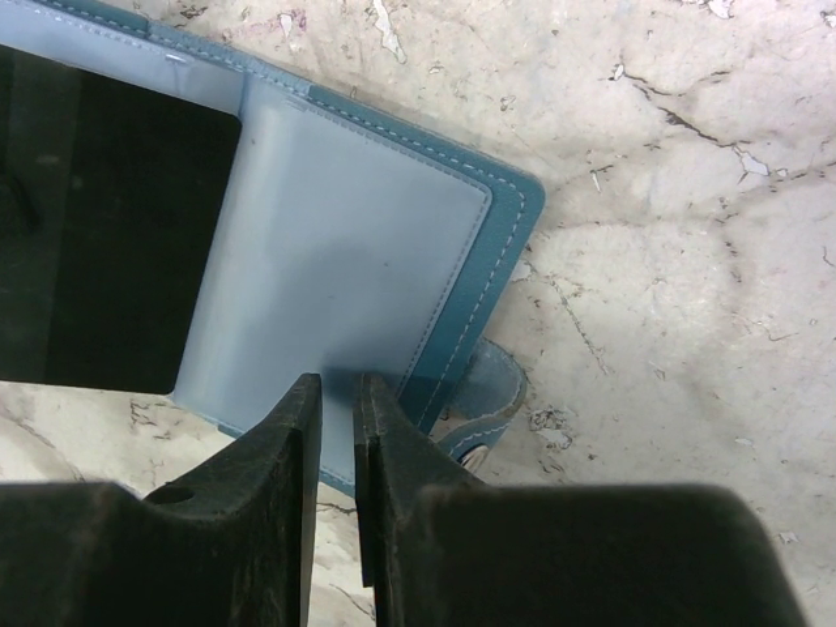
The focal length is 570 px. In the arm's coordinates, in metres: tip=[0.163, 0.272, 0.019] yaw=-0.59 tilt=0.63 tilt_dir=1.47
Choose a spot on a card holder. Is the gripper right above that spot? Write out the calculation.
Card holder: at (375, 225)
Where the gripper would land: (351, 373)
Error right in the image ≈ 0.009 m
Error up in the image ≈ 0.042 m
Image right, in the arm's axes = (cos(yaw), sin(yaw)) = (cos(-0.59), sin(-0.59)) = (0.831, -0.556)
Image up, in the arm's axes = (-sin(yaw), cos(yaw)) = (0.556, 0.831)
Move = error right × image right + error up × image up = 0.009 × (0.831, -0.556) + 0.042 × (0.556, 0.831) = (0.031, 0.030) m
Goal = tip + move = (0.163, 0.272) + (0.031, 0.030) = (0.194, 0.302) m
Distance to move = √(0.031² + 0.030²) = 0.043 m
Lined up (within 0.02 m)? 0.043 ≥ 0.02, so no
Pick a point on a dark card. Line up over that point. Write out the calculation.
Dark card: at (118, 153)
Where the gripper would land: (351, 373)
Error right in the image ≈ -0.047 m
Error up in the image ≈ 0.060 m
Image right, in the arm's axes = (cos(yaw), sin(yaw)) = (cos(-0.59), sin(-0.59)) = (0.831, -0.556)
Image up, in the arm's axes = (-sin(yaw), cos(yaw)) = (0.556, 0.831)
Move = error right × image right + error up × image up = -0.047 × (0.831, -0.556) + 0.060 × (0.556, 0.831) = (-0.006, 0.076) m
Goal = tip + move = (0.163, 0.272) + (-0.006, 0.076) = (0.157, 0.348) m
Distance to move = √((-0.006)² + 0.076²) = 0.076 m
Lined up before the move (within 0.02 m)? 0.076 ≥ 0.02, so no
